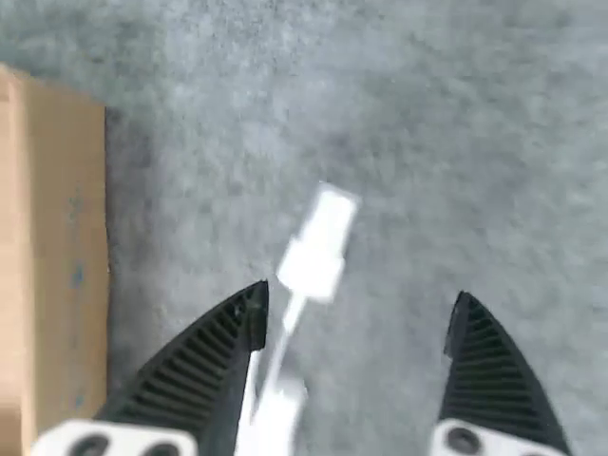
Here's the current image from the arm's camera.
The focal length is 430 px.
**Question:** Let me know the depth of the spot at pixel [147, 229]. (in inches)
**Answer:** 7.1 inches

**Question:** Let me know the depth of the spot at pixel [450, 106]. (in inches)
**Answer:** 6.8 inches

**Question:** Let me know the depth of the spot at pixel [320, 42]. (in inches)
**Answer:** 6.7 inches

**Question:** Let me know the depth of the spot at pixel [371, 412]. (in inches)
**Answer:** 7.7 inches

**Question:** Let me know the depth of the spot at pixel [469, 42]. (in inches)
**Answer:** 6.7 inches

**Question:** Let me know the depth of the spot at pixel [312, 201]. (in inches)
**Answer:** 7.1 inches

